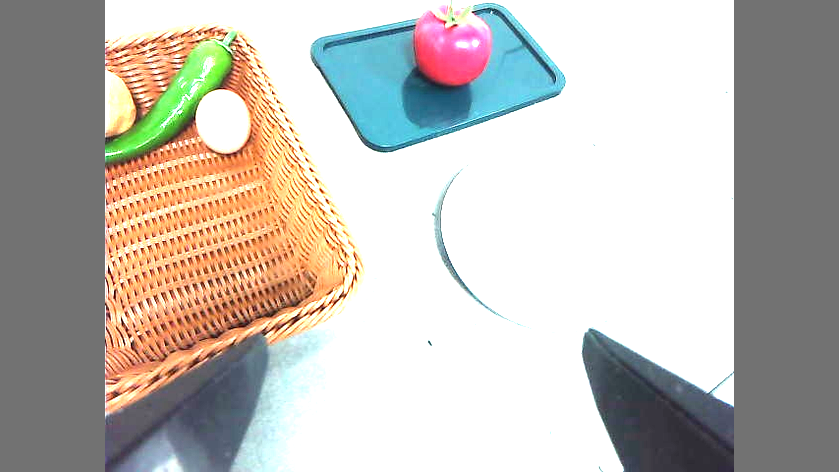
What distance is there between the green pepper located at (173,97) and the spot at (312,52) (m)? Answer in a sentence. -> They're about 0.163m apart.
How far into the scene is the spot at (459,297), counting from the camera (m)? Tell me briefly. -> 0.387m from the camera.
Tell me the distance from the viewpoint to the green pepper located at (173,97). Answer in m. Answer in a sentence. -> I'd estimate 0.376m.
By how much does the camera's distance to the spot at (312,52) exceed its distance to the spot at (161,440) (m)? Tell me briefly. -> Something like 0.403m.
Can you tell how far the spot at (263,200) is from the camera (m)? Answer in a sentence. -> It's about 0.383m away.
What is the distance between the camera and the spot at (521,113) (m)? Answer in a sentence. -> It's about 0.513m away.
